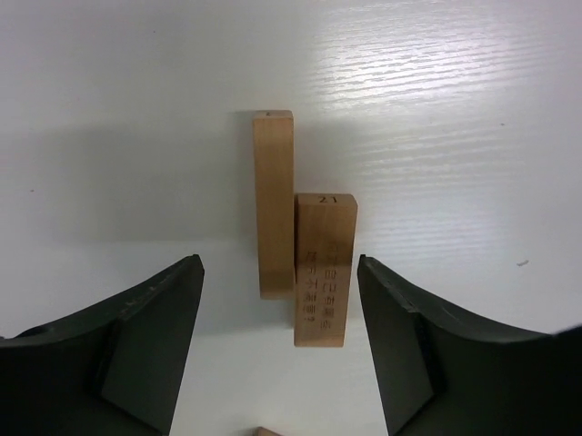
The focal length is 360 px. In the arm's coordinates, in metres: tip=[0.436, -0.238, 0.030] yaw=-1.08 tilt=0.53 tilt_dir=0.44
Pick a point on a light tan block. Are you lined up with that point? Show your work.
Light tan block: at (326, 215)
Going straight down, the gripper lands at: (278, 262)
Error right in the image ≈ 0.021 m
Error up in the image ≈ 0.020 m
Image right, in the arm's axes = (cos(yaw), sin(yaw)) = (cos(-1.08), sin(-1.08)) = (0.471, -0.882)
Image up, in the arm's axes = (-sin(yaw), cos(yaw)) = (0.882, 0.471)
Move = error right * image right + error up * image up = 0.021 * (0.471, -0.882) + 0.020 * (0.882, 0.471) = (0.028, -0.009) m
New position = tip + move = (0.436, -0.238) + (0.028, -0.009) = (0.464, -0.247) m
Length of the move = sqrt(0.028^2 + (-0.009)^2) = 0.029 m
Lined up (within 0.02 m)? 0.029 >= 0.02, so no
